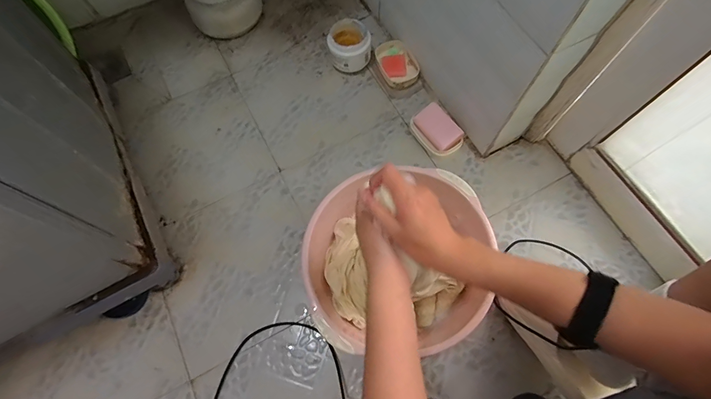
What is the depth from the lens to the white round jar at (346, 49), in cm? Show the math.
Opposite edges: (348, 18), (348, 73)
Physical span across the line of sight ~ 13.1 cm
Span in the image = 73 - 18 = 55 px
Focal length ~ 350 px
Distance from the camera = focal length * physical span / span in the image = 350 * 13.1 / 55 = 83.4 cm
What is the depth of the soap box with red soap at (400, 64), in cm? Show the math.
Opposite edges: (382, 43), (410, 86)
Physical span across the line of sight ~ 12.5 cm
Span in the image = sqrt((410 - 382)**2 + (86 - 43)**2) = 51 px
Distance from the camera = focal length * physical span / span in the image = 350 * 12.5 / 51 = 85.8 cm
